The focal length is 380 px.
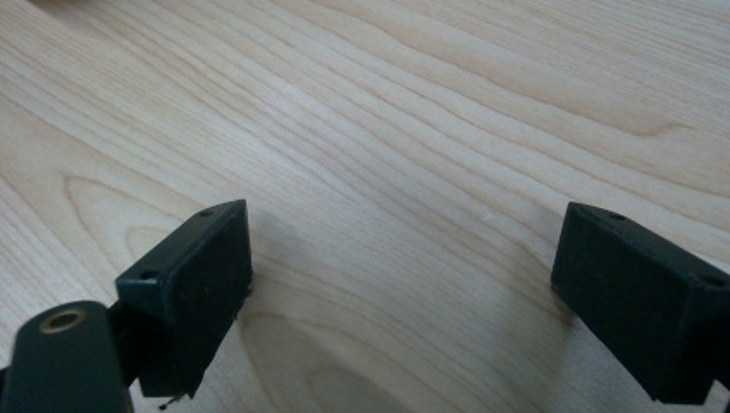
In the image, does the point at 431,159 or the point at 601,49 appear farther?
the point at 601,49

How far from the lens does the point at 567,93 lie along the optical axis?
0.439 ft

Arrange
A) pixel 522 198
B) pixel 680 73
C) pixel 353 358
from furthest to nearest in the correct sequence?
1. pixel 680 73
2. pixel 522 198
3. pixel 353 358

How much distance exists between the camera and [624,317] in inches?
2.75

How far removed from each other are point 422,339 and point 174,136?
0.102 metres

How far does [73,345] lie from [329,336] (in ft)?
0.185

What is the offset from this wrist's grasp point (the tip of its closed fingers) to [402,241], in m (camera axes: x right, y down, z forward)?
(0.002, 0.004, -0.004)

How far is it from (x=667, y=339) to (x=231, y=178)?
0.368 ft

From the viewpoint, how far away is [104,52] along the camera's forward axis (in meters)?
0.144

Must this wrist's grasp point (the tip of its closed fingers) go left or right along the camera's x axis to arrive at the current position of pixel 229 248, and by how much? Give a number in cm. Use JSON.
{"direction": "left", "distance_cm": 3.8}

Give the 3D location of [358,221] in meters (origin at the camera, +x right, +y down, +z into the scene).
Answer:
(-0.002, 0.004, 0.111)

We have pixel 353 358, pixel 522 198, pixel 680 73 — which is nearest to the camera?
pixel 353 358

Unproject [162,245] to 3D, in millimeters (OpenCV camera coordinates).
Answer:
(-37, 7, 68)

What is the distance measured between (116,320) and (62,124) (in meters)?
0.104

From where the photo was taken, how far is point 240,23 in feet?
0.494

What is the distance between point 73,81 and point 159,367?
5.03 inches

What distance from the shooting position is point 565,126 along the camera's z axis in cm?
12.7

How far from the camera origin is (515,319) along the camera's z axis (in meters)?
0.098

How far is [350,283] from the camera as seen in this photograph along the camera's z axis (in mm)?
103

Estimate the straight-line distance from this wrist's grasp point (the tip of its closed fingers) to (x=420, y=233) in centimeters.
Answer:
0.8

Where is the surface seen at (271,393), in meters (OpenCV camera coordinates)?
(-0.023, 0.045, 0.090)

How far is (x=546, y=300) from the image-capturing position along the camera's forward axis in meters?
0.100

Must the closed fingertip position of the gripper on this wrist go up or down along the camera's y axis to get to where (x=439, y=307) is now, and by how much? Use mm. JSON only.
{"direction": "down", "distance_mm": 20}

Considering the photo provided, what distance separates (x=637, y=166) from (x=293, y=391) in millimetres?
124

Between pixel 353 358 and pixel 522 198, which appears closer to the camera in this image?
pixel 353 358

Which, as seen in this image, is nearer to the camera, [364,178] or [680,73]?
[364,178]

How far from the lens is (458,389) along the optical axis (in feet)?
0.297
